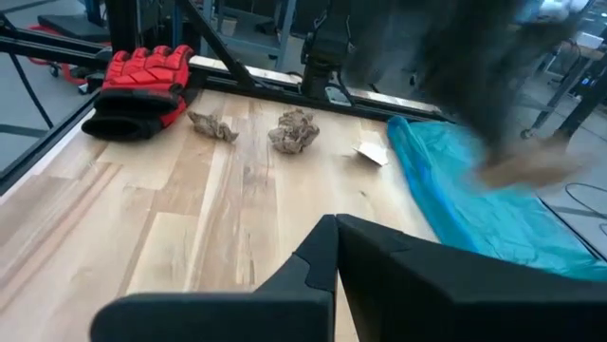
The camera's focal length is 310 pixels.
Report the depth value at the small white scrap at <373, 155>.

547mm

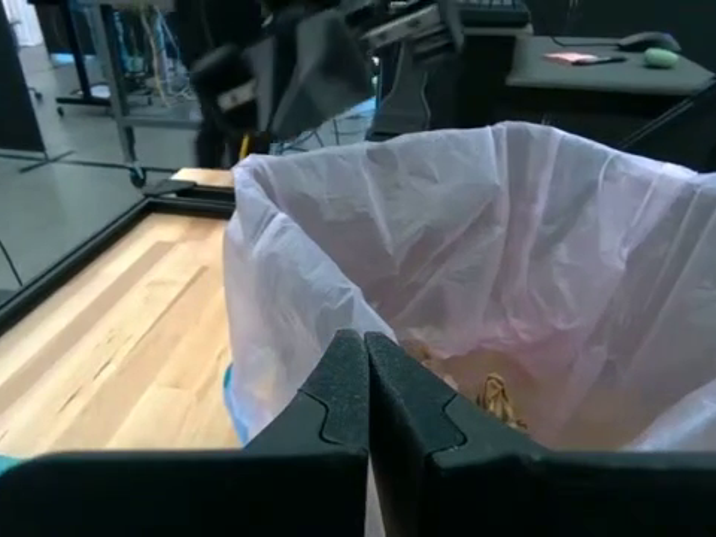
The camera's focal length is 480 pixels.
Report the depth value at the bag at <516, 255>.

282mm

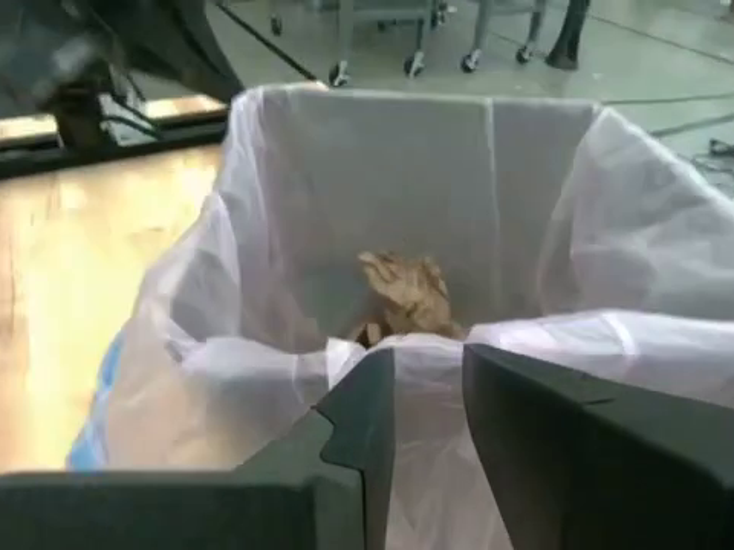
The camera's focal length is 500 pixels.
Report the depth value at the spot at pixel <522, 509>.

67mm

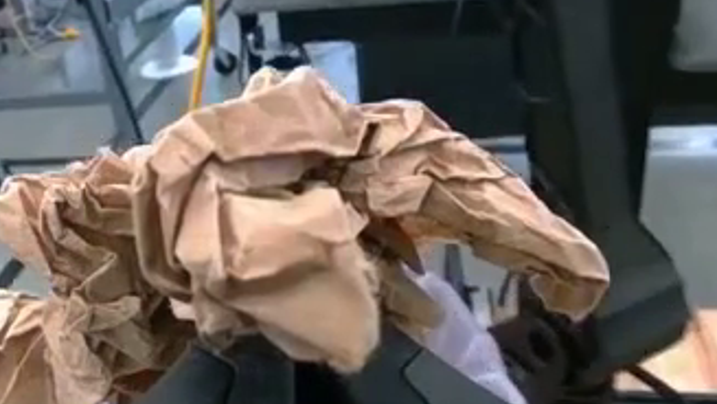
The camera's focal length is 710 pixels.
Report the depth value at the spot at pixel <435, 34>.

845mm

